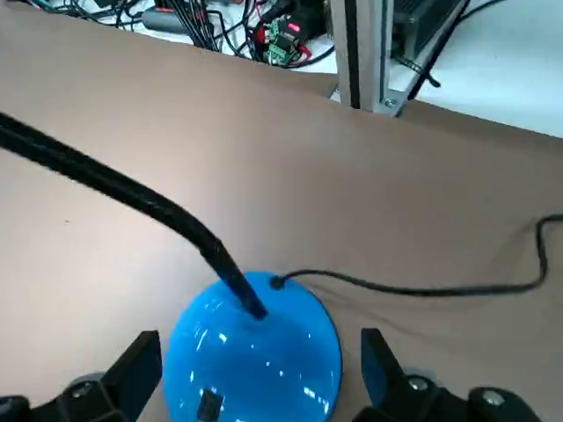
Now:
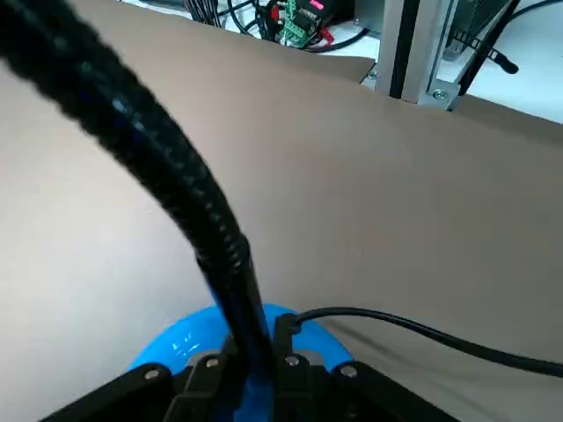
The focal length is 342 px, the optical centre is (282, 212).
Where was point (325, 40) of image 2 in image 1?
[304, 55]
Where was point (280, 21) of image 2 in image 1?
[266, 40]
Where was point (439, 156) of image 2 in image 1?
[386, 155]
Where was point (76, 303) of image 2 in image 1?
[133, 281]
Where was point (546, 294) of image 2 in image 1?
[452, 252]
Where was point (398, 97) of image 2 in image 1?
[358, 107]
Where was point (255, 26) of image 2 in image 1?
[246, 47]
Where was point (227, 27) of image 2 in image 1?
[223, 50]
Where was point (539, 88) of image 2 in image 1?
[474, 88]
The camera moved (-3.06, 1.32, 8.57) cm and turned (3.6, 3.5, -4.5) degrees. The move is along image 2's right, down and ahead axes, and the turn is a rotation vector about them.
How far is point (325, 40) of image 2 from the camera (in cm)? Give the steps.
In image 1: (304, 55)
Lens distortion: small
Corrected for the turn = (304, 55) rotated by (-3.6, -3.5, 4.5) degrees = (294, 82)
Shift in y = 82 - 40 = 42 px
Pixels from centre = 82 - 212 = -130 px
Depth = (focal length * move down - pixels from centre * move ahead) / shift = (342 * 1.32 - (-130) * 8.57) / 42 = (451.44 - (-1114.1)) / 42 = 1565.54 / 42 = 37.3 cm
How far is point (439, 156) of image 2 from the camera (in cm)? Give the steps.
In image 1: (386, 155)
Lens distortion: small
Corrected for the turn = (386, 155) rotated by (-3.6, -3.5, 4.5) degrees = (366, 185)
Shift in x = 366 - 439 = -73 px
Pixels from centre = 366 - 282 = 84 px
Depth = (focal length * move right - pixels from centre * move ahead) / shift = (342 * (-3.06) - 84 * 8.57) / (-73) = (-1046.52 - 719.88) / (-73) = -1766.4 / (-73) = 24.2 cm
